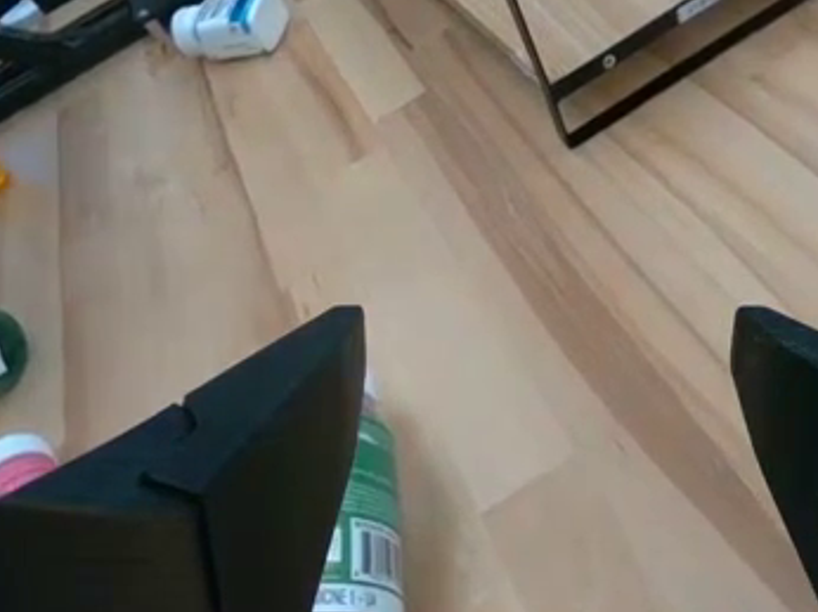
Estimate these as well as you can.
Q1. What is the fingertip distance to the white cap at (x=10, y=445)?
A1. The white cap at (x=10, y=445) is 376 millimeters away.

